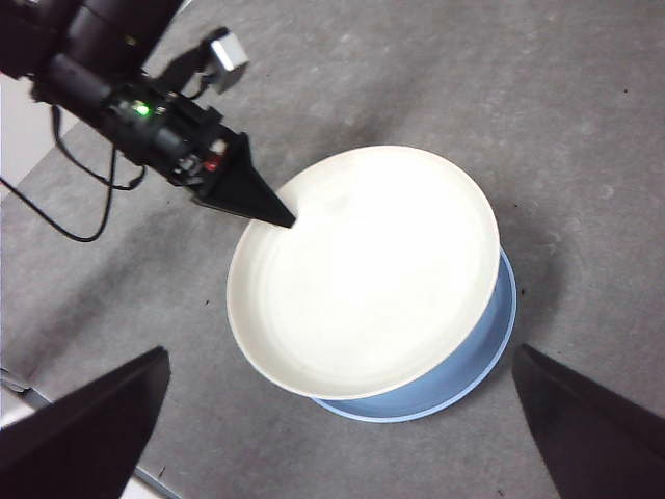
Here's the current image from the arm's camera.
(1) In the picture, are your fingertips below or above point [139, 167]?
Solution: below
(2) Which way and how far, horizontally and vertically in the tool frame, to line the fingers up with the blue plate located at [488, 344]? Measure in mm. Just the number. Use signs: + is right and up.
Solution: 107, -116
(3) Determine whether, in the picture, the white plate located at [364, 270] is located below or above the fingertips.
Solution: above
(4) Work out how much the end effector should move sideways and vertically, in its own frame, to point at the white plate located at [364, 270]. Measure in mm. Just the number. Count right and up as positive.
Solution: 17, -74
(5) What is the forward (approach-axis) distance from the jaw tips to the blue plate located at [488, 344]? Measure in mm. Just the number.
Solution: 188
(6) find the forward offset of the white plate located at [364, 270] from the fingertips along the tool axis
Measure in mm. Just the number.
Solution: 225
